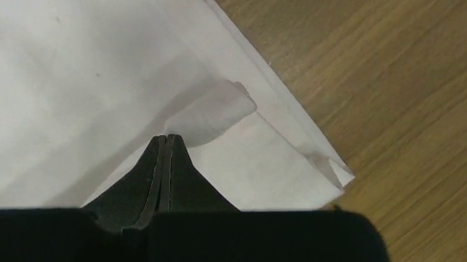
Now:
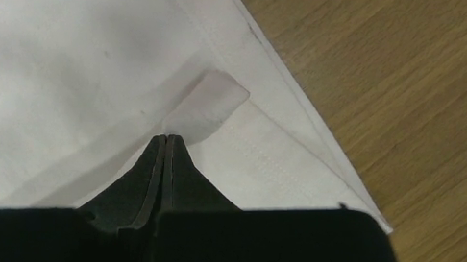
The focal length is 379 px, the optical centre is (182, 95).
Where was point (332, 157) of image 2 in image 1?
[291, 111]
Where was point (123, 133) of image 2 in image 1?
[83, 97]
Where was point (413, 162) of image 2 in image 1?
[374, 112]
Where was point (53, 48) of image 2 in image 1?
[9, 19]
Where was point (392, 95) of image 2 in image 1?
[344, 45]
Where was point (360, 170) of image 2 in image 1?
[321, 122]
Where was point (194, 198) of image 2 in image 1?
on the gripper
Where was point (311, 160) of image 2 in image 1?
[270, 115]
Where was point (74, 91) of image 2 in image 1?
[33, 59]
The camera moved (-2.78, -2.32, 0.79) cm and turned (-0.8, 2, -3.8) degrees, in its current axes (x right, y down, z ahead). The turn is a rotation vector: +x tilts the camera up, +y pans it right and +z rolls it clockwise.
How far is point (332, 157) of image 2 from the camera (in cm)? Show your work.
Match in image 1: (291, 111)
Lens distortion: small
Corrected for the turn = (291, 111) rotated by (0.8, -2, 3.8) degrees = (276, 112)
Disparity in x = 276 - 332 = -56 px
Pixels from centre = 276 - 182 = 94 px
Depth = (focal length * move right - pixels from centre * move ahead) / disparity = (379 * (-2.78) - 94 * 0.79) / (-56) = (-1053.62 - 74.26) / (-56) = -1127.88 / (-56) = 20.1 cm
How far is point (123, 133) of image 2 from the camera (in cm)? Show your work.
Match in image 1: (83, 97)
Lens distortion: small
Corrected for the turn = (83, 97) rotated by (0.8, -2, 3.8) degrees = (69, 85)
Disparity in x = 69 - 123 = -54 px
Pixels from centre = 69 - 182 = -113 px
Depth = (focal length * move right - pixels from centre * move ahead) / disparity = (379 * (-2.78) - (-113) * 0.79) / (-54) = (-1053.62 - (-89.27)) / (-54) = -964.35 / (-54) = 17.9 cm
